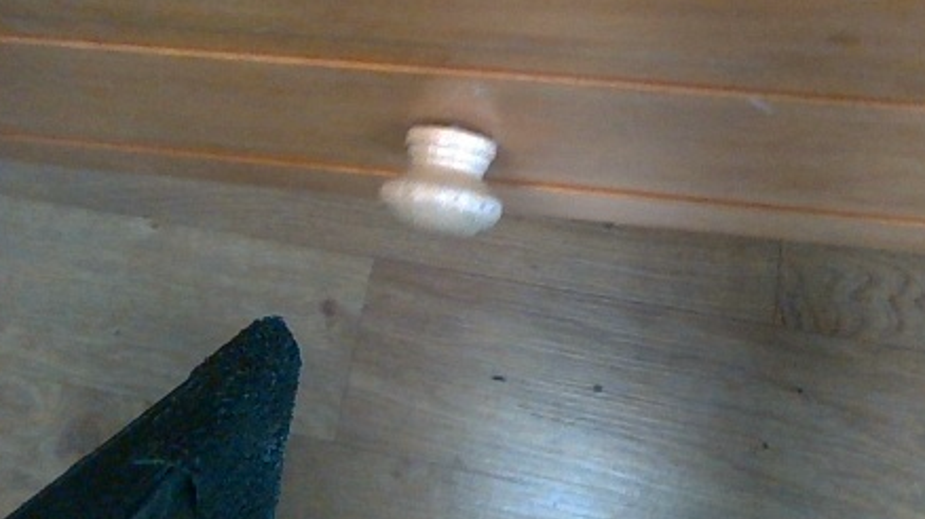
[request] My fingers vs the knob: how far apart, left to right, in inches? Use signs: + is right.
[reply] -1
